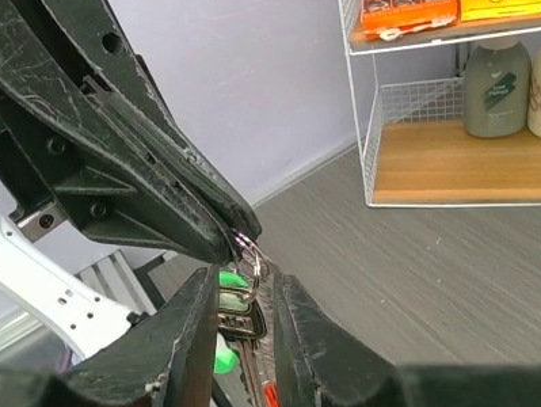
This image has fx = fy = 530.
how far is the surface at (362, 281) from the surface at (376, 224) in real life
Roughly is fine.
102 millimeters
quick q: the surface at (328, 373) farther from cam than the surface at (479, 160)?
No
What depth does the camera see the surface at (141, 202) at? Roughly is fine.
178 millimeters
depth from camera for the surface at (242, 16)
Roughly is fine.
759 millimeters
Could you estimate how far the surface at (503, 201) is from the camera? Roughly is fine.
712 millimeters
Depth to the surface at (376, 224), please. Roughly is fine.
741 millimeters
